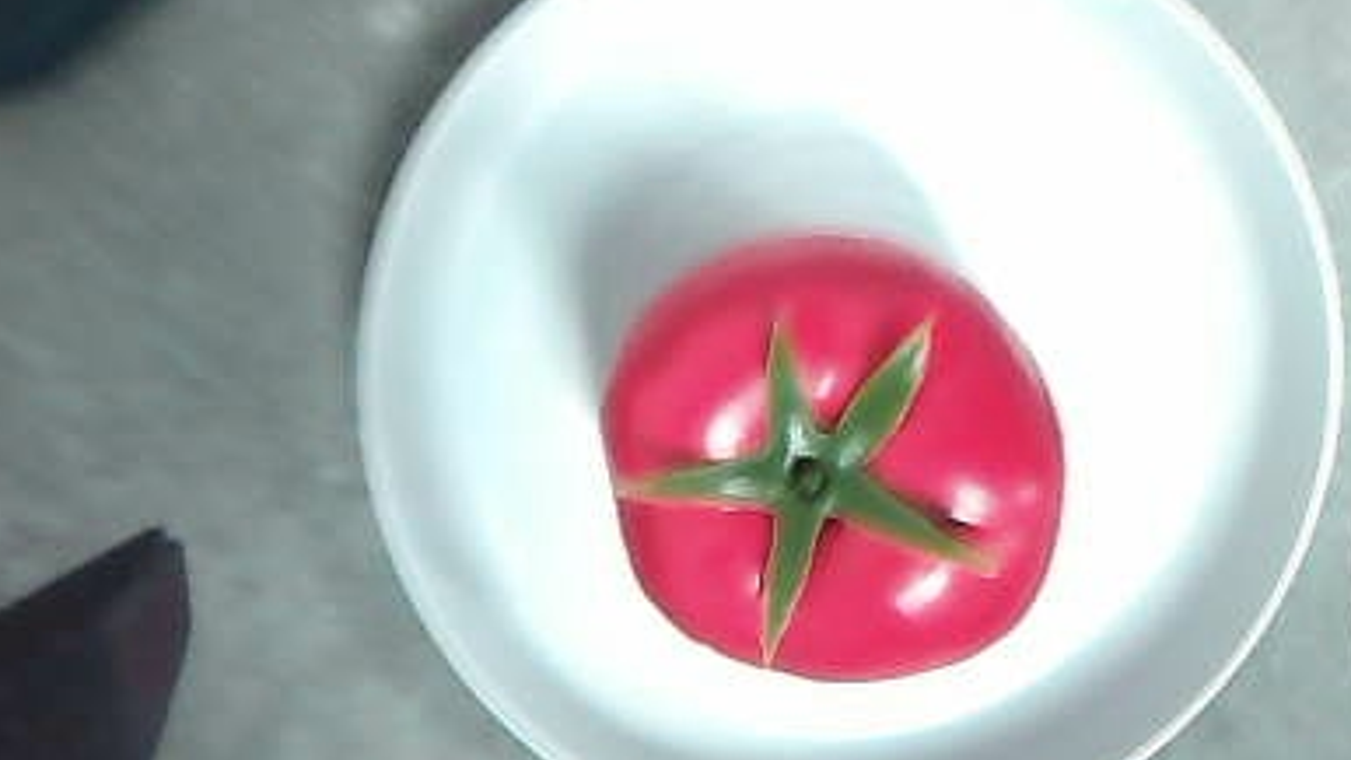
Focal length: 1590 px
Query: What's the actual width across the tomato (m)?
Result: 0.072
Query: Work out how far the plate is from the camera's viewpoint. Report lengths in m.
Result: 0.306
Query: What's the z-distance of the tomato from the camera (m)?
Result: 0.251
